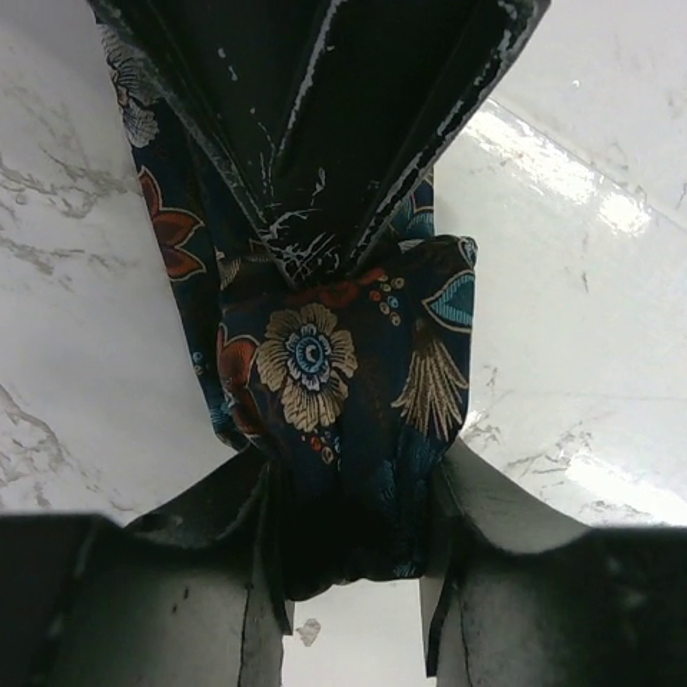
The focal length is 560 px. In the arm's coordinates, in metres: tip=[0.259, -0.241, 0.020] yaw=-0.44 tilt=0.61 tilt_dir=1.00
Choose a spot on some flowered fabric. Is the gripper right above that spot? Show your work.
Flowered fabric: at (338, 375)
Going straight down, the gripper lands at: (361, 415)
Offset right in the image ≈ -0.007 m
Offset up in the image ≈ 0.025 m
Image right, in the arm's axes = (cos(yaw), sin(yaw)) = (cos(-0.44), sin(-0.44)) = (0.905, -0.426)
Image up, in the arm's axes = (-sin(yaw), cos(yaw)) = (0.426, 0.905)
Move = offset right × image right + offset up × image up = -0.007 × (0.905, -0.426) + 0.025 × (0.426, 0.905) = (0.004, 0.026) m
New position = tip + move = (0.259, -0.241) + (0.004, 0.026) = (0.263, -0.215) m
Length of the move = √(0.004² + 0.026²) = 0.026 m
Lined up (within 0.02 m)? 0.026 ≥ 0.02, so no
